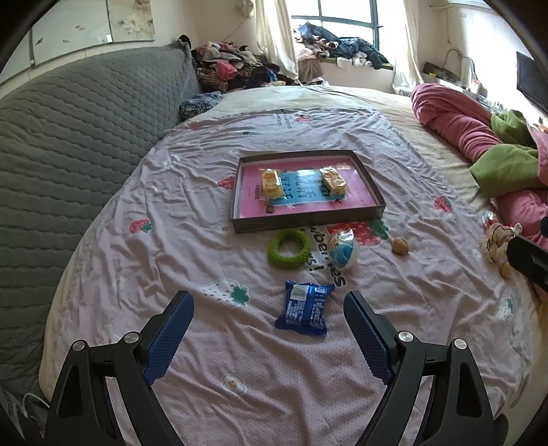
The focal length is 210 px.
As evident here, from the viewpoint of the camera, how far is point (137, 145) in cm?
71.5

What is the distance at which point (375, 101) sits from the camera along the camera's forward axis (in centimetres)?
100.3

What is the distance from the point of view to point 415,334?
0.728 feet

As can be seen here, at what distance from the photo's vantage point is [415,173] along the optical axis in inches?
18.50

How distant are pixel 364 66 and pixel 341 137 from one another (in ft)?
8.12

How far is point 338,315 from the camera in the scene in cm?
26.2

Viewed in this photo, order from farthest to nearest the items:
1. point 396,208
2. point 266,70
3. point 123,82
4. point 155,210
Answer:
point 266,70
point 123,82
point 155,210
point 396,208

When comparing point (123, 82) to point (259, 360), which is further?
point (123, 82)

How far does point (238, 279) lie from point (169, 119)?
3.482ft

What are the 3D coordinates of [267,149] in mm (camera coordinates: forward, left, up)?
(578, 9, 248)

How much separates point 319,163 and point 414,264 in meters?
0.34

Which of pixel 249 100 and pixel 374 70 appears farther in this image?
pixel 374 70

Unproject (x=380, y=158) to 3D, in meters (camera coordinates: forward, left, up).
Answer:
(0.514, -0.311, 0.216)

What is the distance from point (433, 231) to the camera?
1.095 feet

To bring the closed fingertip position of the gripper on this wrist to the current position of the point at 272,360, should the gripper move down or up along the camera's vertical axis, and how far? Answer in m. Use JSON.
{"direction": "down", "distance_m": 0.122}

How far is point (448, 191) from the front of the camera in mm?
414

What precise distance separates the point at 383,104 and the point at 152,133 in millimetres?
1274

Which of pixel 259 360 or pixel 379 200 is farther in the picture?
pixel 379 200

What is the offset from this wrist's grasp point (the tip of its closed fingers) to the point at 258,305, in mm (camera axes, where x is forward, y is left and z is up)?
(161, 18, -65)

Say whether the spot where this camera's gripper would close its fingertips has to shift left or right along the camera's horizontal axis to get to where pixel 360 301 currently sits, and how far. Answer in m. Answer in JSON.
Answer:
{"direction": "right", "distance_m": 0.046}

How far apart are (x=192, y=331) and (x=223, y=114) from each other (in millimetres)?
1028

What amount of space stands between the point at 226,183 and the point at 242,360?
1.314 ft

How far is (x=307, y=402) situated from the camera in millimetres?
189

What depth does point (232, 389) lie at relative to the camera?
21.1cm

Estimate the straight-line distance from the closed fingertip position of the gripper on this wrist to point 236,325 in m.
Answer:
0.17

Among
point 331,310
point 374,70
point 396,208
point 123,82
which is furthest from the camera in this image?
point 374,70

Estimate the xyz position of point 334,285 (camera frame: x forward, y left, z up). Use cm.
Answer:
(28.5, -9.0, -7.1)
